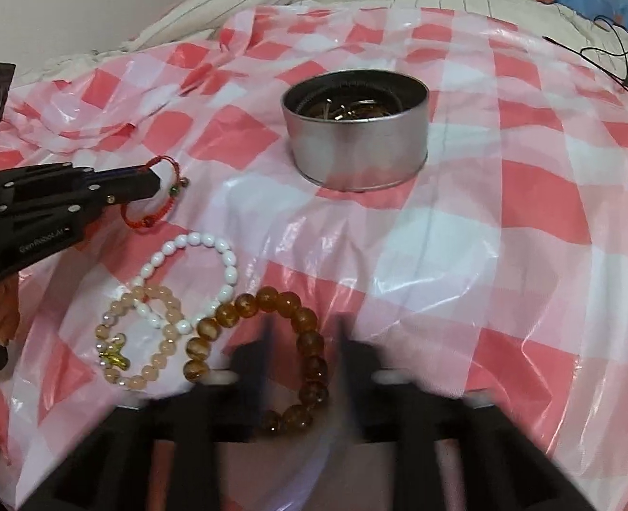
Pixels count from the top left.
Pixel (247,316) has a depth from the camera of 138 millimetres.
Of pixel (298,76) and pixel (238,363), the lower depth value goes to pixel (238,363).
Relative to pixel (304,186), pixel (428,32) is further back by 124 millimetres.
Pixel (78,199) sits 111 millimetres from the camera.
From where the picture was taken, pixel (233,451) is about 98 millimetres away.
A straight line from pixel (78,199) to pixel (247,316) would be 107 millimetres long.
